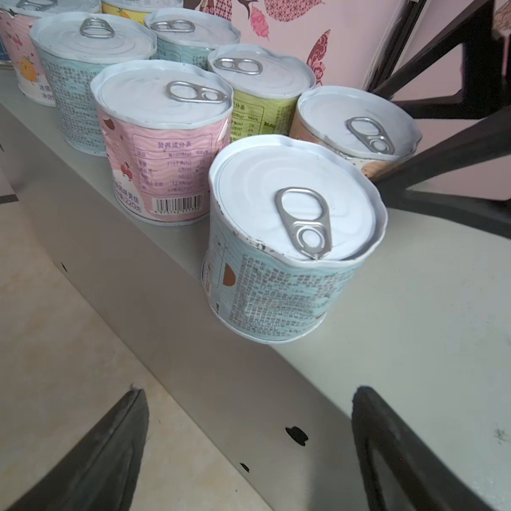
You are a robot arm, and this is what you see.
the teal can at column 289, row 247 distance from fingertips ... 0.052 m
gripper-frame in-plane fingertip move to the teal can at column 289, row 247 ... 0.016 m right / 0.041 m up
